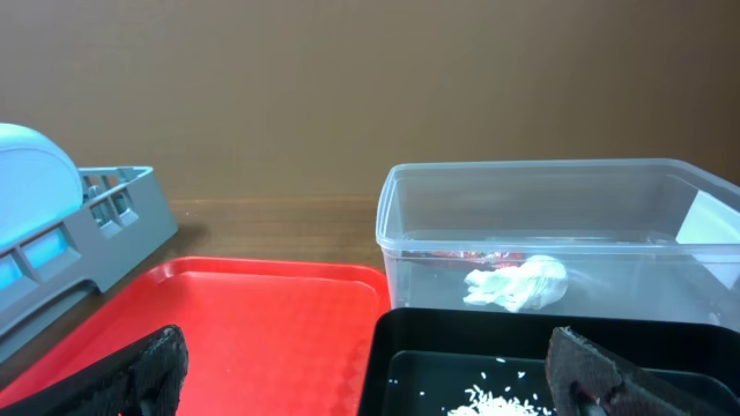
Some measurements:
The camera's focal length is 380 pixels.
Tell me whether the jaws would still fall short of the white tissue at 527,287 once pushed 20 centimetres along their axis. True or false?
false
Euclidean distance, fingertips → the black tray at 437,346? Reply in plain English.
Approximately 24.8 centimetres.
To grab the white tissue at 527,287, do I steer left or right? Reply in plain English.
Should be right.
